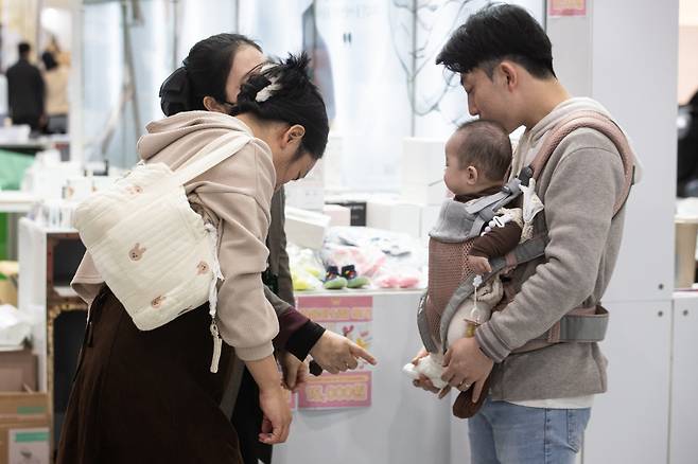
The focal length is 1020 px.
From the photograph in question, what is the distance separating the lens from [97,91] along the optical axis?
7.60 metres

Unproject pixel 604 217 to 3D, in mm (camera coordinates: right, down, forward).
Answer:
(501, -28, 2000)

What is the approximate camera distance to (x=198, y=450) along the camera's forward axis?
1.84 meters

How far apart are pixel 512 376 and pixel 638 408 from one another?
129cm

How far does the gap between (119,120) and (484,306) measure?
5.77 meters

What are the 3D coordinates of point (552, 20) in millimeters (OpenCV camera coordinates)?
(612, -638, 3068)

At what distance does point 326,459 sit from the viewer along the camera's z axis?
333 cm

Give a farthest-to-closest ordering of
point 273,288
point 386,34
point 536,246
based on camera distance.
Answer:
point 386,34, point 273,288, point 536,246

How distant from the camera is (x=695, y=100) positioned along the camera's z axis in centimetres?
666

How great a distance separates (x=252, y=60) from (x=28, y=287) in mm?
2194

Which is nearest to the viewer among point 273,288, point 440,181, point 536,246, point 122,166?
point 536,246

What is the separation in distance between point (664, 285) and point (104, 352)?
2017 mm

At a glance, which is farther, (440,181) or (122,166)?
(122,166)

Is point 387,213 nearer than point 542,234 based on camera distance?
No

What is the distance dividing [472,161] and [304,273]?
121 cm

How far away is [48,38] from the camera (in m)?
15.2

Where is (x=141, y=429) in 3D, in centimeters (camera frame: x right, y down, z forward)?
(-37, 35, 182)

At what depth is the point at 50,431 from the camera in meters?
3.86

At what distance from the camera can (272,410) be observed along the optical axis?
190 cm

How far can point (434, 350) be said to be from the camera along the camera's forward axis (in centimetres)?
233

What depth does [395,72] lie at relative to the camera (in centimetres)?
511

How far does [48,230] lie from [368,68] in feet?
6.52

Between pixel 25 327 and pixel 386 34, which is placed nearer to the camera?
pixel 25 327
